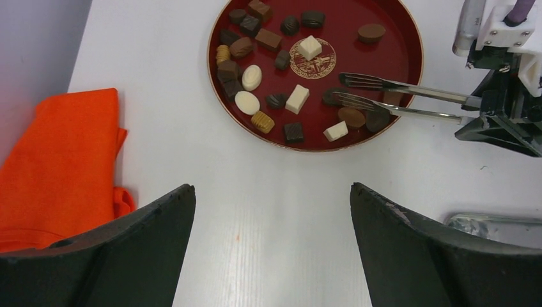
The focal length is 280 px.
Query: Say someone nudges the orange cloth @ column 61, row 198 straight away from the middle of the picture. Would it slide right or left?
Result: Left.
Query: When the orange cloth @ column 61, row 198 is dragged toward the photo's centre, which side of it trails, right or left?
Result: Left.
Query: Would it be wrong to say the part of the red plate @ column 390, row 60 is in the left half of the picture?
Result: Yes.
